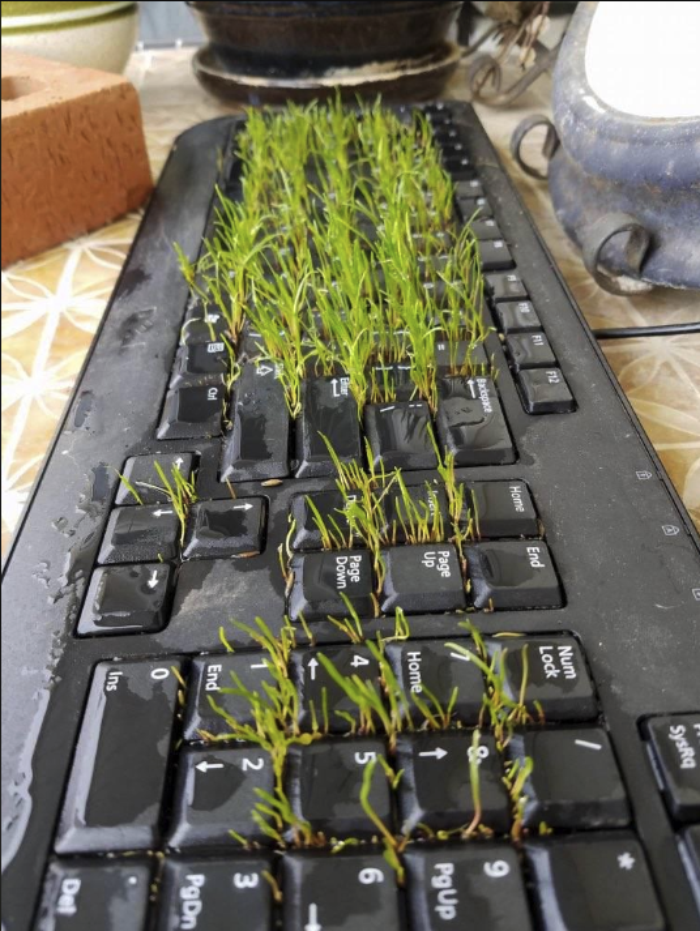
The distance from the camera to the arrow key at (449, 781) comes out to 19.2 cm.
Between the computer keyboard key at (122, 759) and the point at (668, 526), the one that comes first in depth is the computer keyboard key at (122, 759).
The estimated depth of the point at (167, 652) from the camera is 21.6 cm.
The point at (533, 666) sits 20.8 cm from the camera.
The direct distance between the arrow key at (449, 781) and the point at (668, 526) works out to 7.0 cm.
